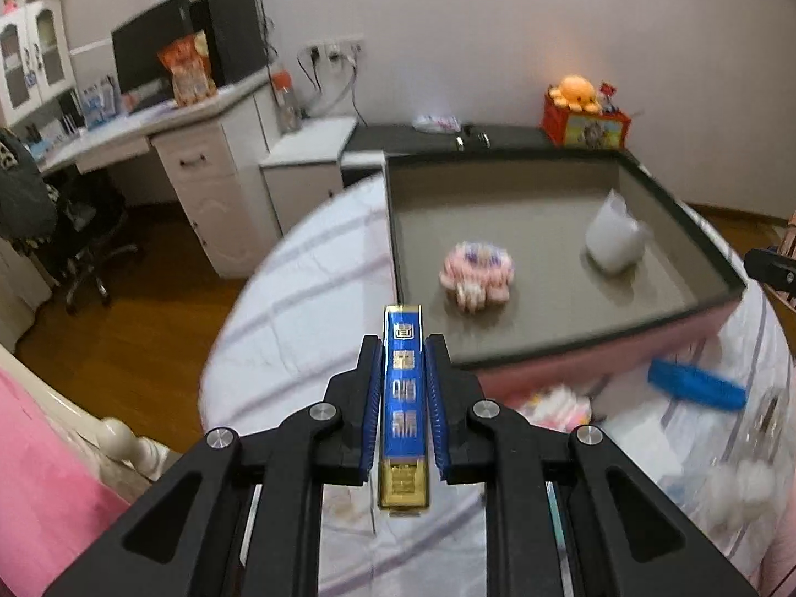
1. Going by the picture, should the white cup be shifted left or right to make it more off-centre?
right
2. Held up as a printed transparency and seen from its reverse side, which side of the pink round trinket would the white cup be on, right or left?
left
